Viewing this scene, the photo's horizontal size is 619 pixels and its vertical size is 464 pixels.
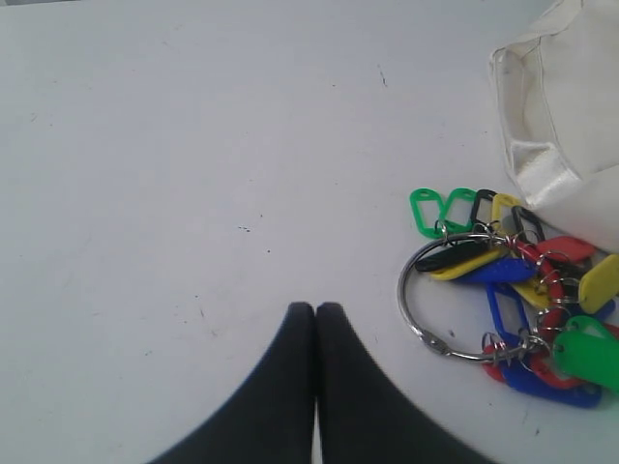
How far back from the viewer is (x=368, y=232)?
1.040 ft

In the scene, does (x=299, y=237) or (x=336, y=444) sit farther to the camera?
(x=299, y=237)

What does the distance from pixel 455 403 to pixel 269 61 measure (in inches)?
15.41

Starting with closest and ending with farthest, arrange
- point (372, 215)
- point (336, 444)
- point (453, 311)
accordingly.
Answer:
1. point (336, 444)
2. point (453, 311)
3. point (372, 215)

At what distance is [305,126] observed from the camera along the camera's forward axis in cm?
41.5

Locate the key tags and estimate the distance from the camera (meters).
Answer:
(513,299), 0.272 meters

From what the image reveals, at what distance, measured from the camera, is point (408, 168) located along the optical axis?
1.193 ft

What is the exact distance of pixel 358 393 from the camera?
0.253 ft

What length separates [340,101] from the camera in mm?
440

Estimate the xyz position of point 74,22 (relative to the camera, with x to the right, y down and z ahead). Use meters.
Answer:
(-0.297, -0.239, 0.613)

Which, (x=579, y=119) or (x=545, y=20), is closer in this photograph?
(x=579, y=119)

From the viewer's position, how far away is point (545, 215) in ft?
1.01

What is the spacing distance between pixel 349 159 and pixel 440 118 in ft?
0.31

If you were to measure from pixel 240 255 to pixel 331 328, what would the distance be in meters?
0.21

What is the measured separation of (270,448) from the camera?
0.204 ft

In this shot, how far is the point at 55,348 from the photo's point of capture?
26.8 cm

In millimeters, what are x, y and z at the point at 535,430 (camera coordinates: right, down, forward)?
(105, 102, 222)

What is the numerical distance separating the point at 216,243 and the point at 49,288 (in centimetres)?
10.4
